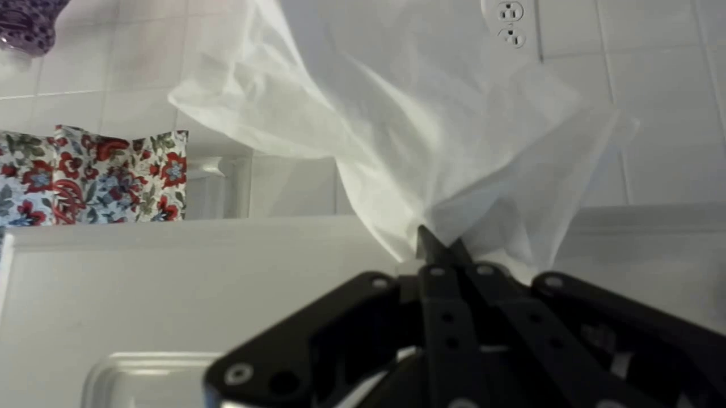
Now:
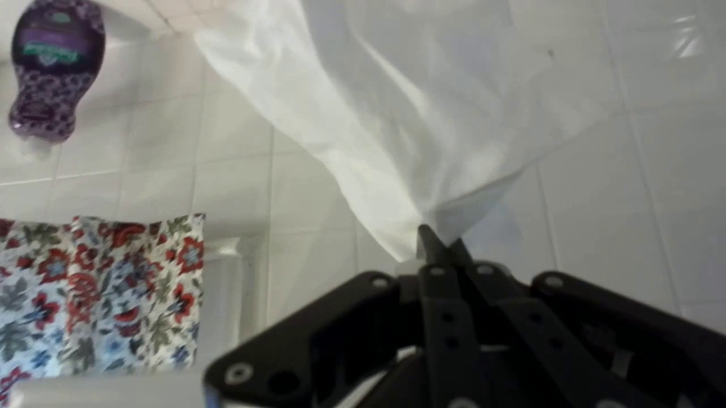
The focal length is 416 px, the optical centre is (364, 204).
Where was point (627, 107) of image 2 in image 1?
[602, 47]
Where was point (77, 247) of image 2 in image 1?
[61, 155]
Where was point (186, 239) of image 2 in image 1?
[169, 154]
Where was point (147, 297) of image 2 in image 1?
[132, 209]
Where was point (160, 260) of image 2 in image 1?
[144, 175]
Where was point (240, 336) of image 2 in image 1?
[221, 249]
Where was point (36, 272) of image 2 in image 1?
[21, 181]
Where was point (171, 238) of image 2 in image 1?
[154, 154]
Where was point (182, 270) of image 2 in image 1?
[166, 183]
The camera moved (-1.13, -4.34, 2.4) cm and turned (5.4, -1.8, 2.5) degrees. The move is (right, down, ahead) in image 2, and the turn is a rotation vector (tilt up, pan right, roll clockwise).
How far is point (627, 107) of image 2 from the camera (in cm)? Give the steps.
Same point in image 1: (602, 47)
Lens distortion: small
Corrected for the turn = (602, 47) rotated by (-5.4, 1.8, -2.5) degrees = (606, 78)
Shift in y = 78 − 107 = -29 px
Pixels from centre = 78 − 204 = -126 px
Depth = (focal length × move down − pixels from centre × move ahead) / shift = (416 × (-4.34) − (-126) × 2.4) / (-29) = (-1805.44 − (-302.4)) / (-29) = -1503.04 / (-29) = 51.8 cm
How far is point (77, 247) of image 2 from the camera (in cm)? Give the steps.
Same point in image 1: (61, 155)
Lens distortion: small
Corrected for the turn = (61, 155) rotated by (-5.4, 1.8, -2.5) degrees = (81, 208)
Shift in y = 208 − 247 = -39 px
Pixels from centre = 208 − 204 = 4 px
Depth = (focal length × move down − pixels from centre × move ahead) / shift = (416 × (-4.34) − 4 × 2.4) / (-39) = (-1805.44 − 9.6) / (-39) = -1815.04 / (-39) = 46.5 cm
